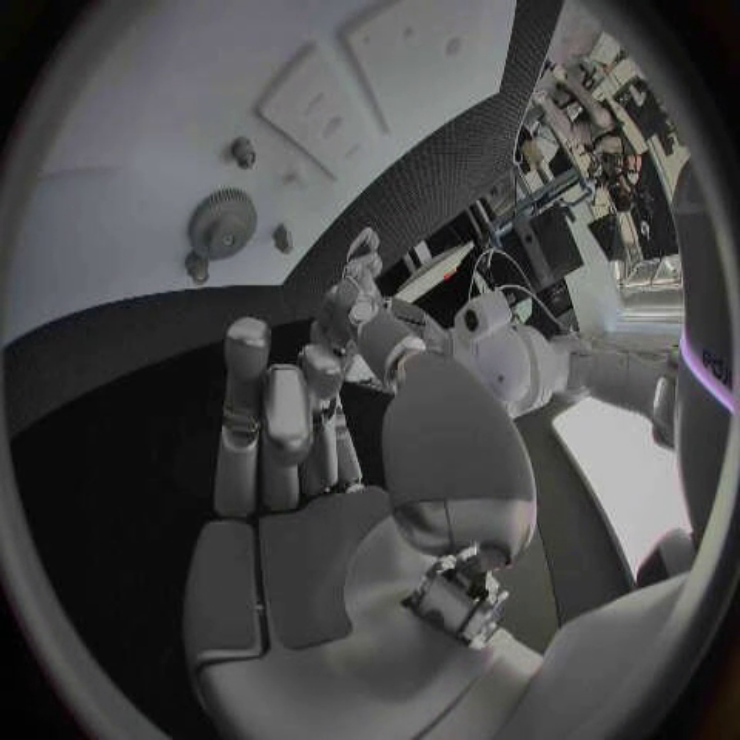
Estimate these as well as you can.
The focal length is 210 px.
[request] Ranking point [228, 224] and point [347, 154] by distance from the camera, which comes out farther?
[reply] point [347, 154]
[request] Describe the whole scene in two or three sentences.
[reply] A grey robotic hand with jointed fingers fills the foreground, seen through a round fisheye view. Beyond it is a pale surface with a few small grey parts and some flat panels or trays. On the right are another robotic arm and hand, part of a dark robot body with a glowing purple strip, and a cluttered work area.
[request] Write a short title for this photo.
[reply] Robot Hand Beside a Parts Table
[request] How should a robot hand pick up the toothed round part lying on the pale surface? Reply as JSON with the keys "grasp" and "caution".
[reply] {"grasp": "pinch it across opposite sides of its rim with the thumb and fingers", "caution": "avoid knocking the small parts lying close to it"}
[request] I'm trying to figure out if point [318, 270] or the gear at pixel [224, 221] is closer to the camera. Which?
[reply] the gear at pixel [224, 221]
